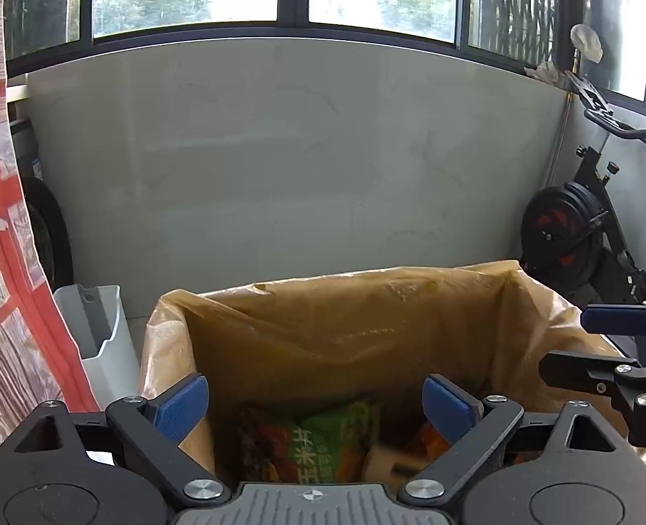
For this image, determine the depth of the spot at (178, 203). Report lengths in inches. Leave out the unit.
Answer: 46.7
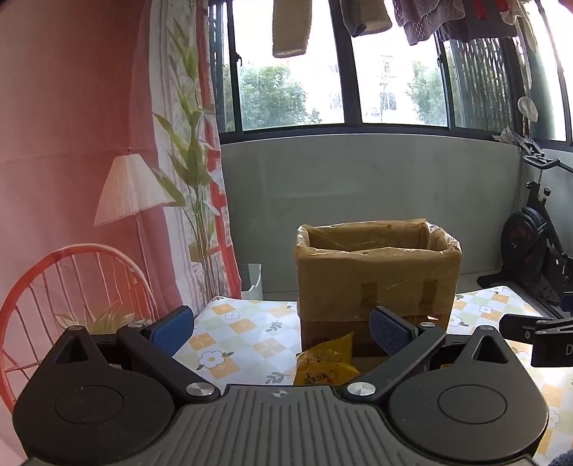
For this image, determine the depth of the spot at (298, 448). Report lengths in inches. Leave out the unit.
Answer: 1.6
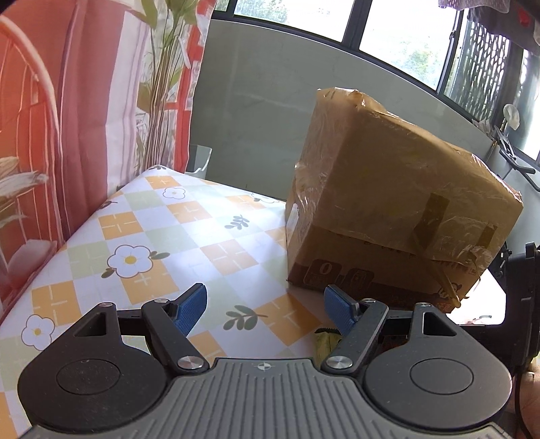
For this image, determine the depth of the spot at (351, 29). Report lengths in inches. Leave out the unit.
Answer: 43.0
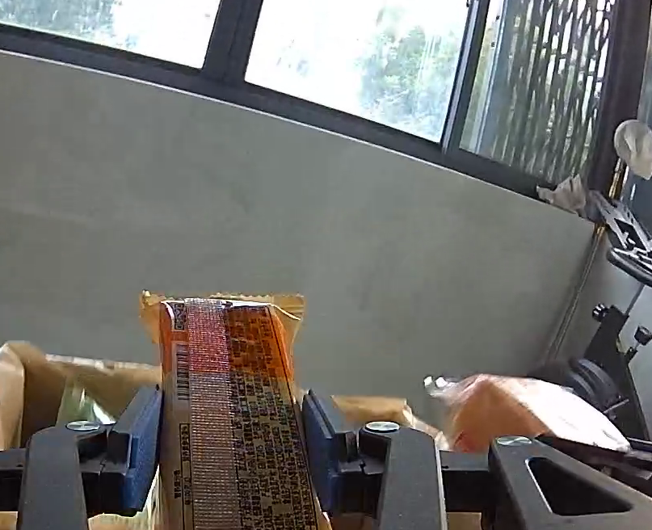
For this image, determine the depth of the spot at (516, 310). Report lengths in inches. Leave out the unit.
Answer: 75.3
